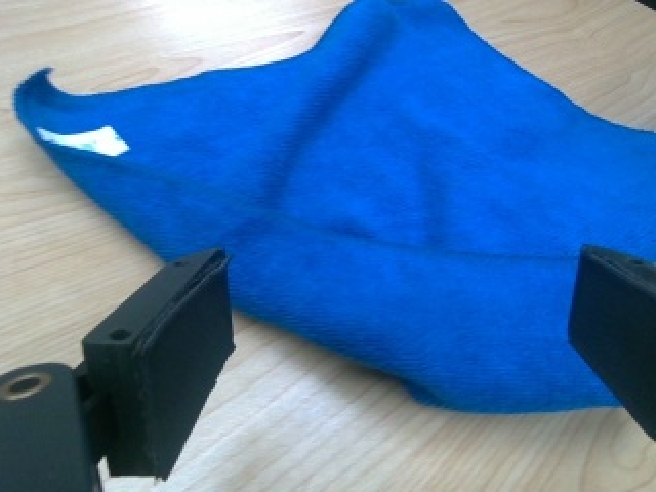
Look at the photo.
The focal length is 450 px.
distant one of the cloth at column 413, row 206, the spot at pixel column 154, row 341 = the cloth at column 413, row 206
